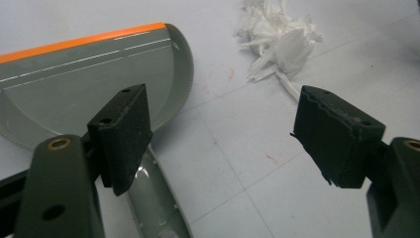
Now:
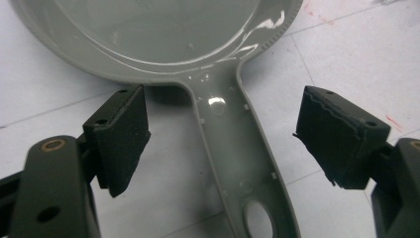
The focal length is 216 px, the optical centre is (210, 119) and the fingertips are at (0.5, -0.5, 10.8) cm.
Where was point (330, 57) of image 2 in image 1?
[223, 119]
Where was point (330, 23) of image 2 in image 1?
[221, 97]
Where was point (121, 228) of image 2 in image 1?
out of view
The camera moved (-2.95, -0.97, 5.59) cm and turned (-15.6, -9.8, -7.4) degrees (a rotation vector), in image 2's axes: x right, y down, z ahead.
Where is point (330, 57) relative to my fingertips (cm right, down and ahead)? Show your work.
In image 1: (223, 119)
Lens distortion: small
Without the rotation = (223, 119) rotated by (15.6, 9.8, 7.4) degrees = (266, 62)
Shift in x = 266 - 330 = -64 px
Pixels from centre = 266 - 210 = 56 px
Depth = (focal length × move right - pixels from centre × move ahead) / shift = (216 × (-2.95) - 56 × 5.59) / (-64) = (-637.2 - 313.04) / (-64) = -950.24 / (-64) = 14.8 cm
Right of the camera = (x - centre x) × depth / focal length = (330 - 210) × 14.8 / 216 = 8.2 cm
Down from the camera = (y - centre y) × depth / focal length = (57 - 119) × 14.8 / 216 = -4.2 cm
Offset = (right, down, depth) - fingertips = (8.2, -4.2, 14.8) - (0.5, -0.5, 10.8) = (7.7, -3.7, 4.0) cm
Would closing now pinch that exact spot? no
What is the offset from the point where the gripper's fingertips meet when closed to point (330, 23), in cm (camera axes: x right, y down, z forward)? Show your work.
In image 1: (221, 97)
Lens distortion: small
Without the rotation = (221, 97) rotated by (15.6, 9.8, 7.4) degrees = (268, 37)
Shift in x = 268 - 330 = -62 px
Pixels from centre = 268 - 210 = 58 px
Depth = (focal length × move right - pixels from centre × move ahead) / shift = (216 × (-2.95) - 58 × 5.59) / (-62) = (-637.2 - 324.22) / (-62) = -961.42 / (-62) = 15.5 cm
Right of the camera = (x - centre x) × depth / focal length = (330 - 210) × 15.5 / 216 = 8.6 cm
Down from the camera = (y - centre y) × depth / focal length = (23 - 119) × 15.5 / 216 = -6.9 cm
Offset = (right, down, depth) - fingertips = (8.6, -6.9, 15.5) - (0.5, -0.5, 10.8) = (8.1, -6.4, 4.7) cm
Would closing now pinch that exact spot? no
